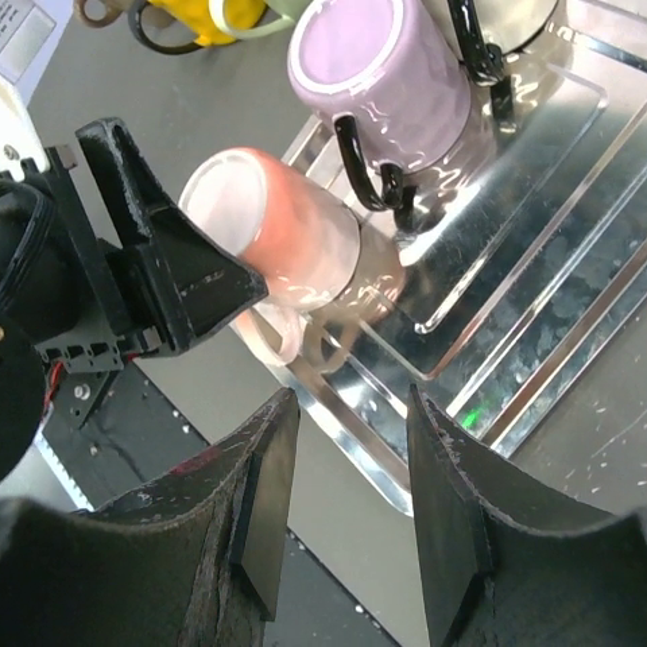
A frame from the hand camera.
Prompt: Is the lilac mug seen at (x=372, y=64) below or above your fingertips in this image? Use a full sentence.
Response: In the image, the lilac mug seen at (x=372, y=64) is above the fingertips.

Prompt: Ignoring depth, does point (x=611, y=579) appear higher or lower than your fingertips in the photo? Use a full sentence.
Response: Point (x=611, y=579) is lower in the photo.

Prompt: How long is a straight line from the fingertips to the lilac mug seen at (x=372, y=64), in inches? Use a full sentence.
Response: The lilac mug lies roughly 7.8 in from the fingertips.

